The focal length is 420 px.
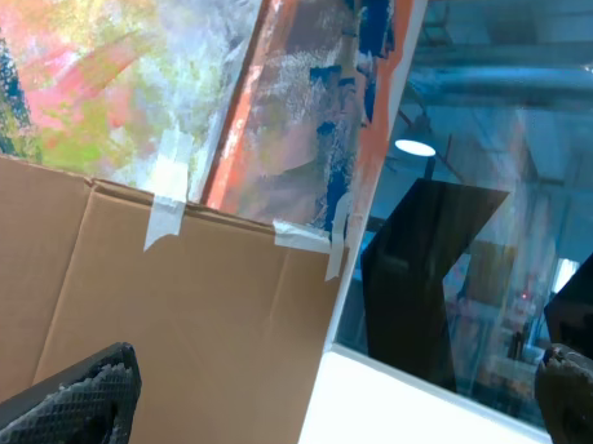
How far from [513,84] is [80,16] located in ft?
2.517

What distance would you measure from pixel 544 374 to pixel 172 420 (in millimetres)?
671

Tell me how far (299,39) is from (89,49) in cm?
34.2

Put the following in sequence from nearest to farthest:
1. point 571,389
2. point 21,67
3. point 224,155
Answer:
point 571,389 < point 21,67 < point 224,155

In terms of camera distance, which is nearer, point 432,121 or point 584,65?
point 584,65

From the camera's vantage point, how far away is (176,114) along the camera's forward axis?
1.864ft

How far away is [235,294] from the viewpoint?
0.706 metres

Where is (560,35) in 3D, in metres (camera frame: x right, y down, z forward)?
(0.524, -0.372, 0.781)

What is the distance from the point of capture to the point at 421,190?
0.909 meters

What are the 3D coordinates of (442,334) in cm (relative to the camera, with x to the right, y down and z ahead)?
(30.2, 23.4, 84.2)

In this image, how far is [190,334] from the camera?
2.134 feet

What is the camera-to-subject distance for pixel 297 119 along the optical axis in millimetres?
738

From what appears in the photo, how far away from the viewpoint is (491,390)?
0.775 meters

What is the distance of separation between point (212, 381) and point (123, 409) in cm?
65.3

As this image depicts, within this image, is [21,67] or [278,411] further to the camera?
[278,411]

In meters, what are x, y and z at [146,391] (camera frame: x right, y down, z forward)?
(-0.209, 0.239, 0.610)

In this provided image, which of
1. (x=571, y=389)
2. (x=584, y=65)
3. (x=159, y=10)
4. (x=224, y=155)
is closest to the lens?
(x=571, y=389)

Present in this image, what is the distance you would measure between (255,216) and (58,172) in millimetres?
304

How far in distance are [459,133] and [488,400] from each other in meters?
0.546

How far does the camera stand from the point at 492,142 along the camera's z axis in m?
0.832

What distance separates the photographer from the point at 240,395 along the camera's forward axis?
76.1cm

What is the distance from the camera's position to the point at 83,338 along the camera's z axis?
0.526 m

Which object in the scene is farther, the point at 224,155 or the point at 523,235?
the point at 523,235
